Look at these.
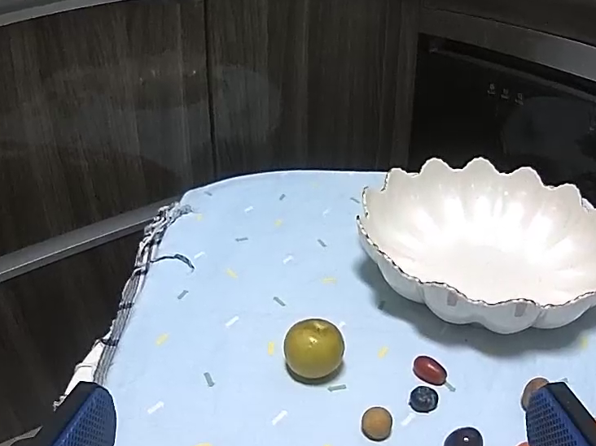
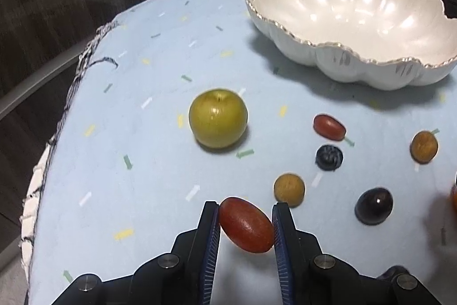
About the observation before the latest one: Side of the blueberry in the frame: right.
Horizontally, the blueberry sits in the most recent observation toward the right.
